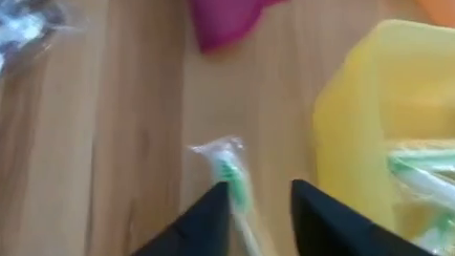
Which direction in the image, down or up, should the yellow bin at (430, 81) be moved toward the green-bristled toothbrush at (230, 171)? down
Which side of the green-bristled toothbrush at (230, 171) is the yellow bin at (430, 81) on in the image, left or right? right
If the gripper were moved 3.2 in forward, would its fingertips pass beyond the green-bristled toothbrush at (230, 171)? yep
